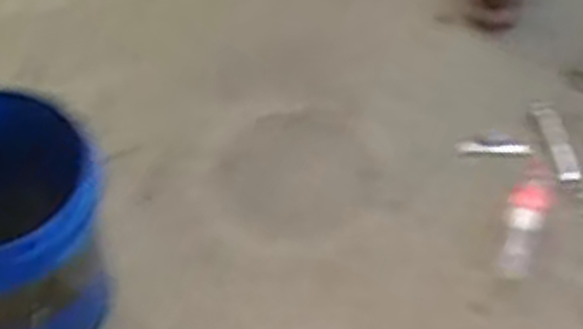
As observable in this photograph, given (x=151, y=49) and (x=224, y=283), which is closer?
(x=224, y=283)

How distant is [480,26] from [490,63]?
3.66 inches

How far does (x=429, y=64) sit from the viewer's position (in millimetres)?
2012

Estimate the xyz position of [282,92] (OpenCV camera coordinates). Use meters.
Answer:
(-0.015, -0.127, 1.968)

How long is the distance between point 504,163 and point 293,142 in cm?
35.9

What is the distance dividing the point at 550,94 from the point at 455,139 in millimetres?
207

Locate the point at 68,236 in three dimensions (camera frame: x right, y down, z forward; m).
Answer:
(-0.301, 0.096, 1.515)

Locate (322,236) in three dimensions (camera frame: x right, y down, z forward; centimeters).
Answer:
(5.1, 11.6, 180.2)

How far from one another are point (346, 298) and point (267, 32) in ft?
1.895

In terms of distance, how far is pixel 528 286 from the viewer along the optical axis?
1726mm

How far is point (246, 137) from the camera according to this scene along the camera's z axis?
1.909 metres

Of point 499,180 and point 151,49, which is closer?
point 499,180

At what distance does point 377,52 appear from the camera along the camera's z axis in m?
2.031

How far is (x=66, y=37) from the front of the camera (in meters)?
2.084

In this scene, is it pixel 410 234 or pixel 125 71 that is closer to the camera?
pixel 410 234

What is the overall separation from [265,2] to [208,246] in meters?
0.559

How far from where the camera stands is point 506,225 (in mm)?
1750

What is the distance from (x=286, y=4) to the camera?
2.118m

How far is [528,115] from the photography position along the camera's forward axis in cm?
194.6

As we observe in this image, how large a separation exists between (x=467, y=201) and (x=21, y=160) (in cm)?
71.3

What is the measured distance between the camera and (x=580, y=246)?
1.768 metres
